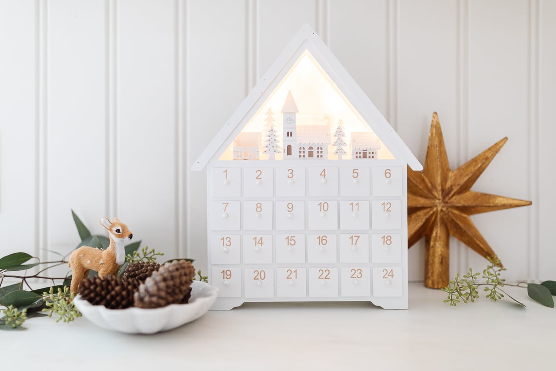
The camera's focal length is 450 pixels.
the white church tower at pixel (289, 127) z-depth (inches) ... 25.4
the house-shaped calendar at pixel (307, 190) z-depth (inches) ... 25.4
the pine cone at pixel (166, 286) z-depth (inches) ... 20.9
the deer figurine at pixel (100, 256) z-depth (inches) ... 24.3
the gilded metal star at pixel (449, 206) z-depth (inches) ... 29.6
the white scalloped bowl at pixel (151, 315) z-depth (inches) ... 20.4
